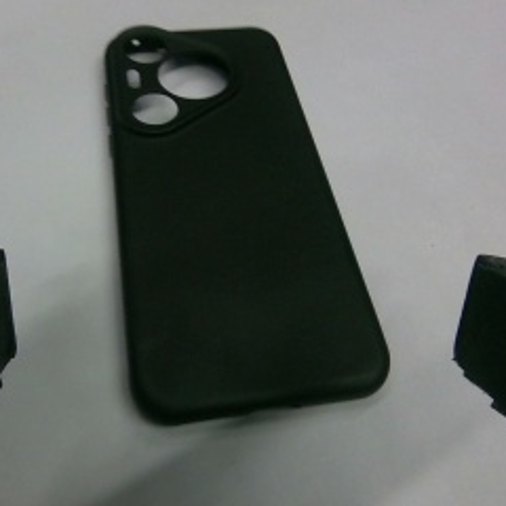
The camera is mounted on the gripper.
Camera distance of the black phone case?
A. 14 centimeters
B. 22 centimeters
A. 14 centimeters
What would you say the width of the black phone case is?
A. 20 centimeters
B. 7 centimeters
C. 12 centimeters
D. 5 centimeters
B. 7 centimeters
